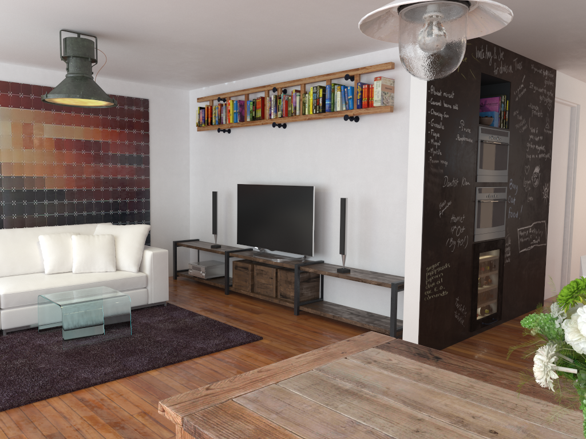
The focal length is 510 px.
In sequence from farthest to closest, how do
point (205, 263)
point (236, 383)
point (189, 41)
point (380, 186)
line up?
point (205, 263) > point (380, 186) > point (189, 41) > point (236, 383)

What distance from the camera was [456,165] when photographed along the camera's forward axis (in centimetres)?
400

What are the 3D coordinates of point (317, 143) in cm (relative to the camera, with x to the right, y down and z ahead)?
(25, -78, 519)

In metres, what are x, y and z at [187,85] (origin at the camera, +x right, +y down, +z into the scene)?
(-1.34, -1.71, 6.46)

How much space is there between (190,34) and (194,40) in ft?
0.63

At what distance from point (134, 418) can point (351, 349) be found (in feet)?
5.27

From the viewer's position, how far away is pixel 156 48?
181 inches

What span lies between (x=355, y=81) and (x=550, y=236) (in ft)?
9.83

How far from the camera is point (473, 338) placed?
4.33 metres

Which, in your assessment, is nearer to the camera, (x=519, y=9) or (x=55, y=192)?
(x=519, y=9)

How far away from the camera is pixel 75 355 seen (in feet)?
12.3

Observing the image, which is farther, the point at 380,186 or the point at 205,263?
the point at 205,263

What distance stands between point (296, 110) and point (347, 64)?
68 centimetres

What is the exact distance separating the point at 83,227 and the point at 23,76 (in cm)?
177

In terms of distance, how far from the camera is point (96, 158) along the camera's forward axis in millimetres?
6037

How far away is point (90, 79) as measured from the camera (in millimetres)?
4103

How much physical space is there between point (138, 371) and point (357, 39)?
3.09 metres

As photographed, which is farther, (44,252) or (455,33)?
(44,252)

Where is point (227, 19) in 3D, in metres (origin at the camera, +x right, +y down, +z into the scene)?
(-0.48, -1.47, 3.73)

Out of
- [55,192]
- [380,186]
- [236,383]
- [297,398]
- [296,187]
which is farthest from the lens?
[55,192]

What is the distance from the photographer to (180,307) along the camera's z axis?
5.25m

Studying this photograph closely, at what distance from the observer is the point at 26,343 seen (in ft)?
13.2

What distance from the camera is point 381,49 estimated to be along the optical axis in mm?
4539
